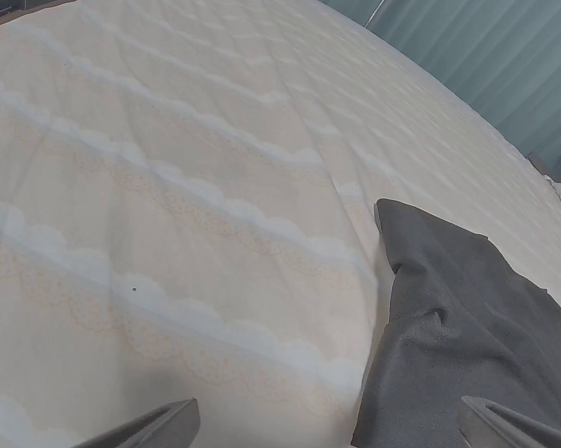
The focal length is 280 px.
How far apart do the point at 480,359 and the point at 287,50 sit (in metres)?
0.46

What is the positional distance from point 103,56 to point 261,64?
17.9 centimetres

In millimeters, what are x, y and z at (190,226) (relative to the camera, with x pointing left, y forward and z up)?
(51, 160, -1)

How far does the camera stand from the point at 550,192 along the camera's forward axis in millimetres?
947

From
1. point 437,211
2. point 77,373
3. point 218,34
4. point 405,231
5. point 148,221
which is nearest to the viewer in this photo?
point 77,373

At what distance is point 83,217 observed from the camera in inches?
5.43

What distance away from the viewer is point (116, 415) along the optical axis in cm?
9.1

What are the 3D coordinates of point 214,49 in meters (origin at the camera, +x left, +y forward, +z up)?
(0.082, 0.317, 0.208)

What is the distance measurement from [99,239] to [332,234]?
143 millimetres

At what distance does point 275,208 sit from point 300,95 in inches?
7.46

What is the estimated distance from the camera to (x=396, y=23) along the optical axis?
3.900 feet

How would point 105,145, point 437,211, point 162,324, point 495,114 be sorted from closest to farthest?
point 162,324 < point 105,145 < point 437,211 < point 495,114

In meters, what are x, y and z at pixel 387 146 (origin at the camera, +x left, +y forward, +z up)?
(-0.130, 0.336, 0.100)

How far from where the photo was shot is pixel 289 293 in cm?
15.6

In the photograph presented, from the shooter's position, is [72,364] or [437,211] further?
[437,211]

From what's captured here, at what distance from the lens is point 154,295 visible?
0.13 m

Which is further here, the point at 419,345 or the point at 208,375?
the point at 419,345

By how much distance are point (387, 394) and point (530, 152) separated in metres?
2.04

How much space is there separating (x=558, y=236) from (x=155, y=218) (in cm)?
96.8

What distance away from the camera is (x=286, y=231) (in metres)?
0.18

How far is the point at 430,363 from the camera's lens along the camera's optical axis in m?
0.13

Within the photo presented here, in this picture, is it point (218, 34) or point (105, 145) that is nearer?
point (105, 145)

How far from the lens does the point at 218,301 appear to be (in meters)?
0.14
